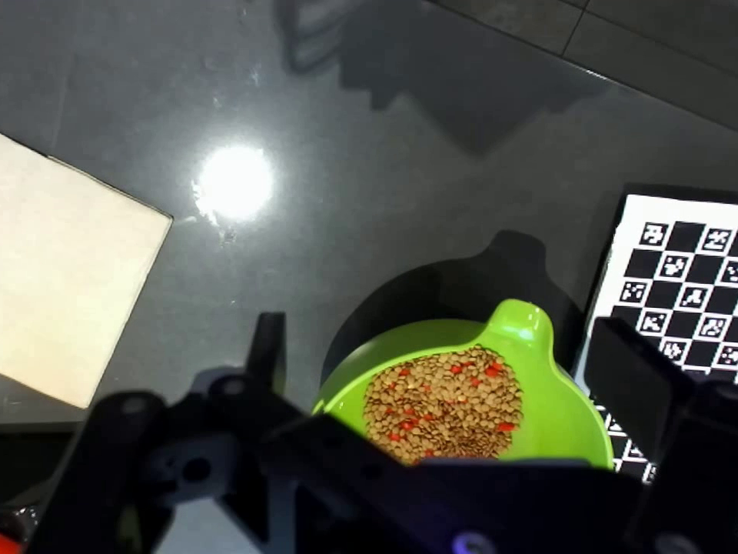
Are the camera and the spot at (268, 28) separated by more than 470 mm? -> No
Are the camera and the spot at (664, 215) separated by more than 160 mm? -> Yes
Are the camera and the spot at (128, 358) separated by more than 260 mm? -> Yes
Are the camera and the spot at (447, 288) separated by more than 820 mm? -> No
